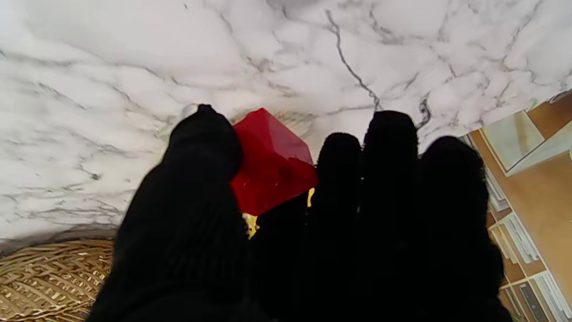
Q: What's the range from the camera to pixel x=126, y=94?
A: 8.0 in
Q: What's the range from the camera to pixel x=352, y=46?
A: 8.4 in
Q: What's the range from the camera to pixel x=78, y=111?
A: 8.1 in
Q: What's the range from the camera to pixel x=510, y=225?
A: 26.5 in
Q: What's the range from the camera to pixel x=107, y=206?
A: 13.0 in
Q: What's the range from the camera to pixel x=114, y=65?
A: 7.2 in
